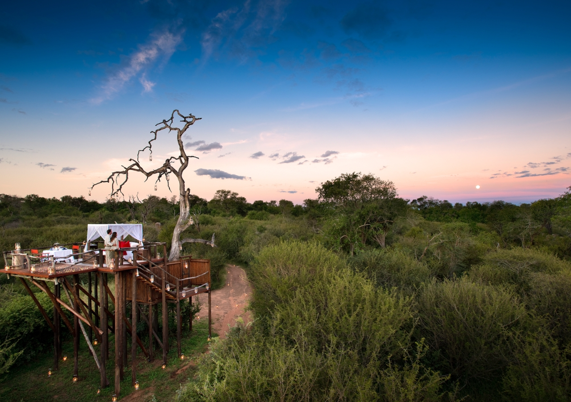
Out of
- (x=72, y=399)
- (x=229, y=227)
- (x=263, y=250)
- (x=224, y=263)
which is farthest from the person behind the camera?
(x=229, y=227)

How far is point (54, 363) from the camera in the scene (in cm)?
1084

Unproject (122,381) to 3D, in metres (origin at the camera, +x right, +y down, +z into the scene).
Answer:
(-5.62, 6.23, 9.60)

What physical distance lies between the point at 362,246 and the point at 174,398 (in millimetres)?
15040

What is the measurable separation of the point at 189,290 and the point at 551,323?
12334mm

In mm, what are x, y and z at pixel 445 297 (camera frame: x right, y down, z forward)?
(4842, 2903, 8391)

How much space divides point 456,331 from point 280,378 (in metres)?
5.38

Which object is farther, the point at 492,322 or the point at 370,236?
the point at 370,236

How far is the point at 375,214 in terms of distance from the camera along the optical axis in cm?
2130

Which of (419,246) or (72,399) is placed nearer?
(72,399)

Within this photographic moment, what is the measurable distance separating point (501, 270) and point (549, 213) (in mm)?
17358

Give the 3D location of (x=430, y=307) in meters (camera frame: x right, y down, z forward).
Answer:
(4.39, 3.20, 8.41)

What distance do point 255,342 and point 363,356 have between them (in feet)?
7.99

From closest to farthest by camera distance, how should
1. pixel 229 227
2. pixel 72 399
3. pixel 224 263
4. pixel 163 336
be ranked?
pixel 72 399 < pixel 163 336 < pixel 224 263 < pixel 229 227

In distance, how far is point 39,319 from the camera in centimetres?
1153

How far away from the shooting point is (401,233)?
26.0 m

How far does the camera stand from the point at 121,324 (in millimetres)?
8891

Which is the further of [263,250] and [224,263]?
[224,263]

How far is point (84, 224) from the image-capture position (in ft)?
103

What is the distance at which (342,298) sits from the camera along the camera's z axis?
23.3ft

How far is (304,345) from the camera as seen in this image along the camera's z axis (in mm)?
5949

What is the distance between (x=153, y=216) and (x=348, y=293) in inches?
1539

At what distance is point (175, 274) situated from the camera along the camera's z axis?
11812mm
